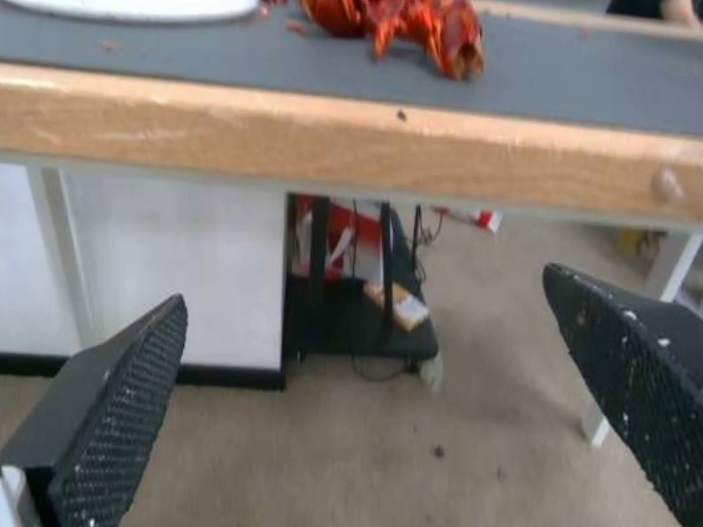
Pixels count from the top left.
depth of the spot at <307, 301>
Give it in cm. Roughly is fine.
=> 127 centimetres
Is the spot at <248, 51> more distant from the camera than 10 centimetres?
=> Yep
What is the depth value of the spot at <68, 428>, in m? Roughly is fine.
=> 0.07 metres
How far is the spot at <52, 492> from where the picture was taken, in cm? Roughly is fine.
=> 6 centimetres
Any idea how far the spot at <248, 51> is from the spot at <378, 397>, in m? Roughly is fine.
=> 0.98 metres
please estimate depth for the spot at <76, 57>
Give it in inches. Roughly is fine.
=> 7 inches
